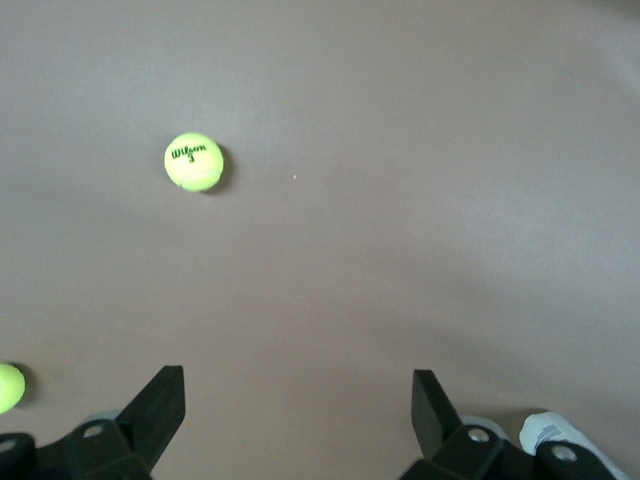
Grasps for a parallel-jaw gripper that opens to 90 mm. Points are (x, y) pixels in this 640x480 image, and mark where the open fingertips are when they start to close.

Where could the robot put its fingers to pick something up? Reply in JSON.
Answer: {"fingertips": [[190, 198], [203, 127]]}

